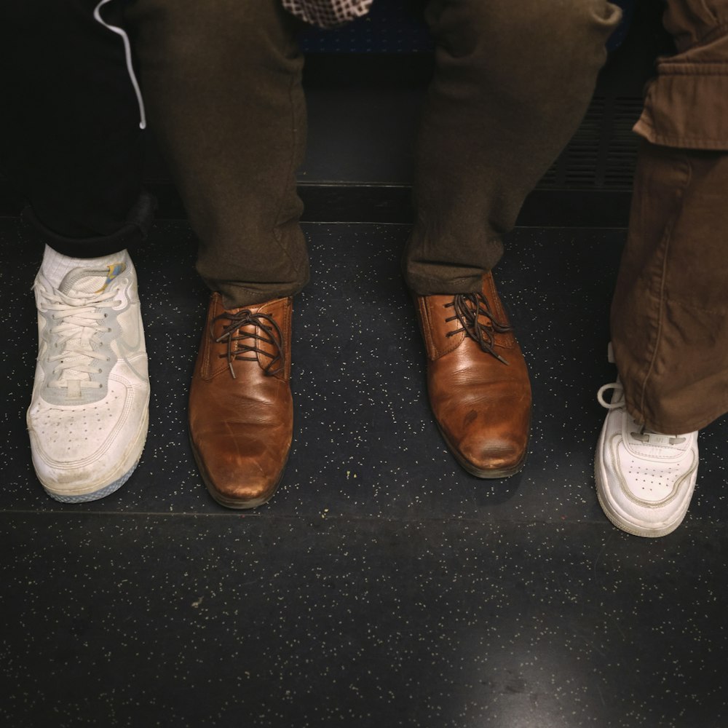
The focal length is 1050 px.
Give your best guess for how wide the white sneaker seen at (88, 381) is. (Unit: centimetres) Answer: 11.2
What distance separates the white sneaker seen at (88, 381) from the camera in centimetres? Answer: 104.5
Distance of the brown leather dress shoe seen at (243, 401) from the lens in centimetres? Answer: 104.5
